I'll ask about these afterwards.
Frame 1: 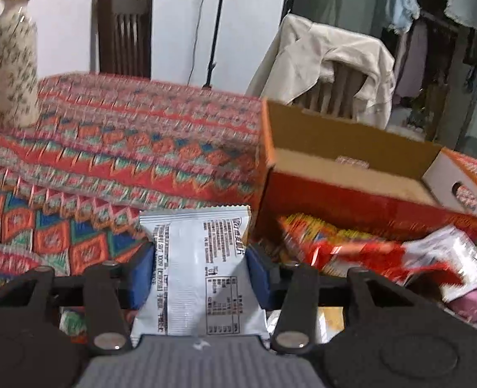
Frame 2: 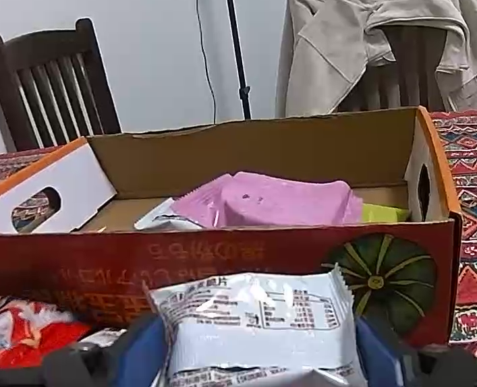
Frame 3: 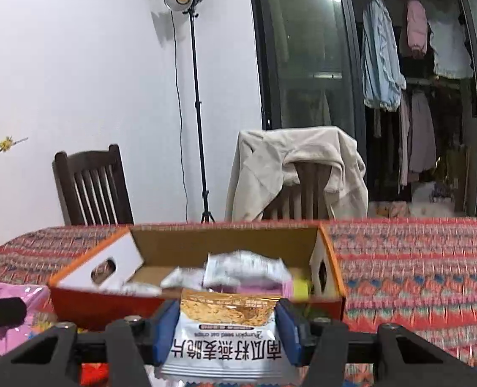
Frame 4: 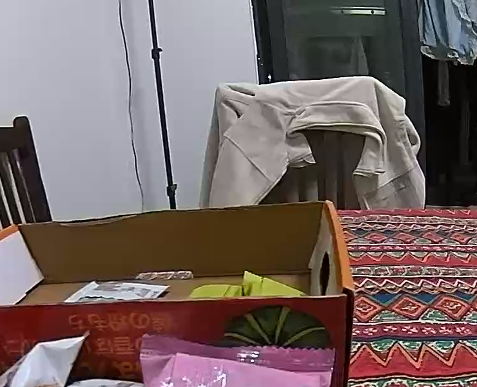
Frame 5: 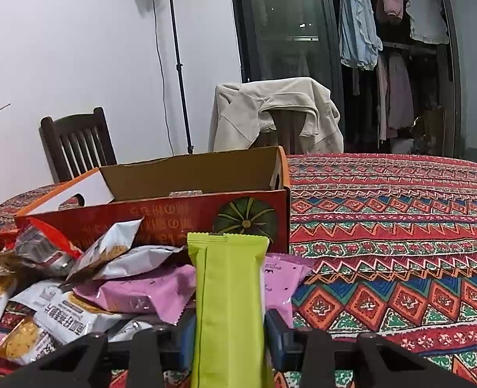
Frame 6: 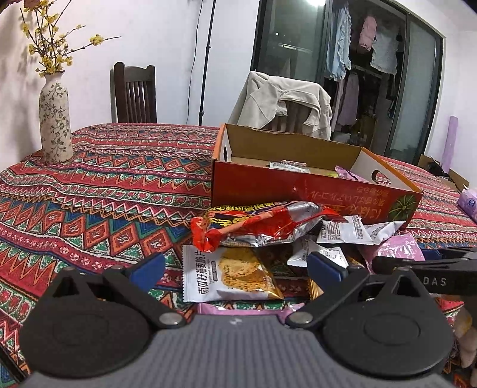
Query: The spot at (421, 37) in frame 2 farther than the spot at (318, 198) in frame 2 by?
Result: 85.1 centimetres.
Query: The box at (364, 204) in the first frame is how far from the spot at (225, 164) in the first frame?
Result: 19.1 centimetres.
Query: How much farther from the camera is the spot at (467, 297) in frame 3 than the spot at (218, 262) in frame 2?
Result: 9.8 centimetres.
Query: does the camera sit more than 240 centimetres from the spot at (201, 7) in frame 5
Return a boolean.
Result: False
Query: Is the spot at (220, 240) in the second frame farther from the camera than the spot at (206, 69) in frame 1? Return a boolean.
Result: False
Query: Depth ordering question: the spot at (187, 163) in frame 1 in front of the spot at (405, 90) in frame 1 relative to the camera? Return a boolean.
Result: True
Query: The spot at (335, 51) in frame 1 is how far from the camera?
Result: 110.5 centimetres.
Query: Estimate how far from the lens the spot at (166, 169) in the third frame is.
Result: 179.4 centimetres.
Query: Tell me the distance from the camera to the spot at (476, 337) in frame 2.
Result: 22.7 centimetres.
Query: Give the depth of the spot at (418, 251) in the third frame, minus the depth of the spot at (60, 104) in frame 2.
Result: -61.4 centimetres.
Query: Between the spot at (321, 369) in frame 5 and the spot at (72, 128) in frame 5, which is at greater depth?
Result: The spot at (72, 128) in frame 5.
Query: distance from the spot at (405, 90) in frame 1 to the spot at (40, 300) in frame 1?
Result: 372.7 centimetres.
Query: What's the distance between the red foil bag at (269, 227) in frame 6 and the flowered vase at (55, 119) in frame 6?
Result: 44.4 centimetres.
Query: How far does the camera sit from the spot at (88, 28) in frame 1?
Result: 68.1 centimetres.
